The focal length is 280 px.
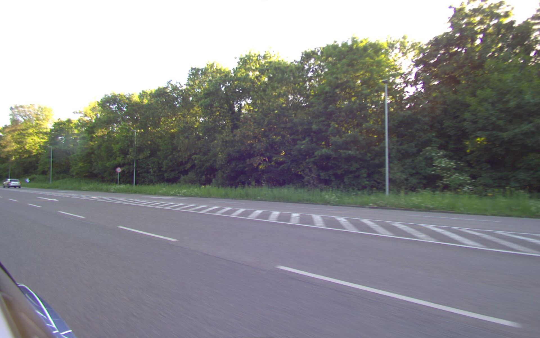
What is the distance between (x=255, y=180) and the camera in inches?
1200

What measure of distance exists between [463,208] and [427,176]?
658 cm

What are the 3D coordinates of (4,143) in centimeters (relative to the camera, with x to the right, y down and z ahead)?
(-7249, -662, 7773)

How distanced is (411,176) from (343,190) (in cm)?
511

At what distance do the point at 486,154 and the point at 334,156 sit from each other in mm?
10176

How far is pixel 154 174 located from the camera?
136 ft

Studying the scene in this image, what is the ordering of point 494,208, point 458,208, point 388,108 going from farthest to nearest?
point 388,108 → point 458,208 → point 494,208

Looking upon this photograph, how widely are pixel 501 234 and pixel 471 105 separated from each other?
14632 mm

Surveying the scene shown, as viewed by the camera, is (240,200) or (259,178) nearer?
(240,200)

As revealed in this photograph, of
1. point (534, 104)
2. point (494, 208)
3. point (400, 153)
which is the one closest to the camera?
point (494, 208)

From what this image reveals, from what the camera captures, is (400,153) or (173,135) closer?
(400,153)

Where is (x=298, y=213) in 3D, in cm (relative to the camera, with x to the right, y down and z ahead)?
(132, 182, 1145)

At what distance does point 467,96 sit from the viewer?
68.0ft

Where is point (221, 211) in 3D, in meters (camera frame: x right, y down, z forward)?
(-1.92, 1.81, 12.11)

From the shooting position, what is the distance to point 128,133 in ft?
141

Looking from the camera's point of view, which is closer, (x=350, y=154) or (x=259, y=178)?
(x=350, y=154)

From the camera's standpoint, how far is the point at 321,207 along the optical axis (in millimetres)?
16995

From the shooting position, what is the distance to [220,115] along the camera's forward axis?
3687 cm

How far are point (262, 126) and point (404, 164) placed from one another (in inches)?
498

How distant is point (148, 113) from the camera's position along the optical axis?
1660 inches

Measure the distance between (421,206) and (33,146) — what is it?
97086 mm

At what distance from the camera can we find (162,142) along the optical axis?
42.7m

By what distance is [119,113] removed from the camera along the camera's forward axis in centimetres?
4572
